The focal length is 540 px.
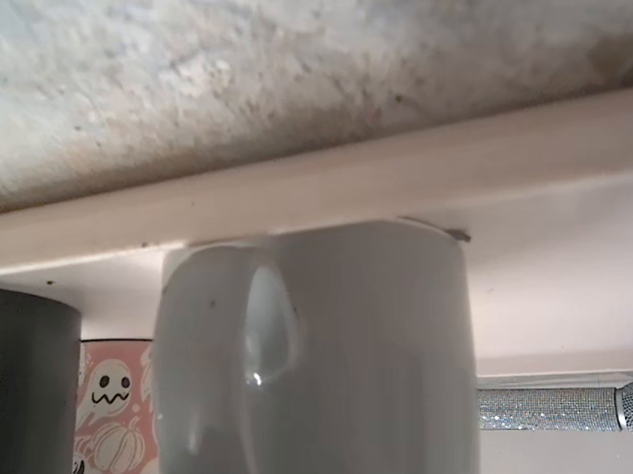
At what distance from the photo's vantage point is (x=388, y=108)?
0.08m

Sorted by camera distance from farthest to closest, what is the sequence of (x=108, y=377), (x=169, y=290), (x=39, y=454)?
(x=108, y=377) > (x=39, y=454) > (x=169, y=290)

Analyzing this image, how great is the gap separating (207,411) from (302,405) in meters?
0.03

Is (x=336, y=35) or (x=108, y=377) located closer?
(x=336, y=35)

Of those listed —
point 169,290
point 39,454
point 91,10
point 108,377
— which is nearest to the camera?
point 91,10

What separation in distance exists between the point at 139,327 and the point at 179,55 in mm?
184

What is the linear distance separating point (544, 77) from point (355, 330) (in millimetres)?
53

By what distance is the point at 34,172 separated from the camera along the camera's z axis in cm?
9.6

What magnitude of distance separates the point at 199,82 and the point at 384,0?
27 mm

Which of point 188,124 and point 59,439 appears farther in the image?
point 59,439

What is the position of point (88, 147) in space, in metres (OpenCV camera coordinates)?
(-0.039, -0.014, 0.089)

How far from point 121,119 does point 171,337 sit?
33mm

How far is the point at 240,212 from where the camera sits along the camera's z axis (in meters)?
0.08

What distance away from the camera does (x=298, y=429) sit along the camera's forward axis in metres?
0.10

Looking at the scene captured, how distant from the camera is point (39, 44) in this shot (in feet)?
0.22

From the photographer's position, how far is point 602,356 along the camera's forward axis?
1.052 feet

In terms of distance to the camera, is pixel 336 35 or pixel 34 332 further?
pixel 34 332

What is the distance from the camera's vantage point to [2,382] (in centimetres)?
15.7

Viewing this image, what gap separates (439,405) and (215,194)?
6.6 cm

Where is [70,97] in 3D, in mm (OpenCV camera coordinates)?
(-36, -19, 76)

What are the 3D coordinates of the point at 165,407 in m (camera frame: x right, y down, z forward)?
(-0.023, 0.024, 0.076)

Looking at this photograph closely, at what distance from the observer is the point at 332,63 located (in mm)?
73

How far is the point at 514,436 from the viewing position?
28.99 inches
